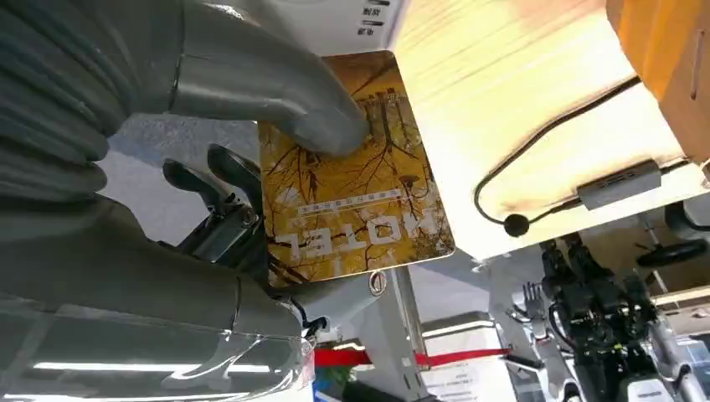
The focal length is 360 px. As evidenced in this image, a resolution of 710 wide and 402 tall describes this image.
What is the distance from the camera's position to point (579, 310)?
169.7 cm

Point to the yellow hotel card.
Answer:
(352, 179)

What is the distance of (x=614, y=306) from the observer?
1712 mm

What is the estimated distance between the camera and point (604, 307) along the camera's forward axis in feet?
5.62

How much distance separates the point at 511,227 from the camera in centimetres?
38.0
